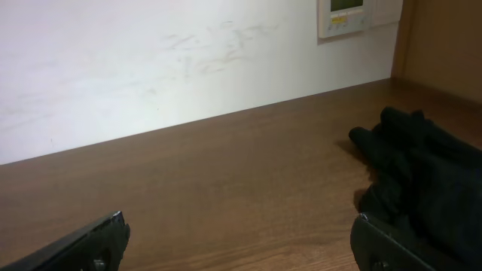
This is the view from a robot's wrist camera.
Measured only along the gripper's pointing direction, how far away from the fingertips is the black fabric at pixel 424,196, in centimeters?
14.2 centimeters

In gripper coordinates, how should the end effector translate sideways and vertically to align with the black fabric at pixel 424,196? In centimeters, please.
Right by 20.2 centimeters, down by 10.0 centimeters

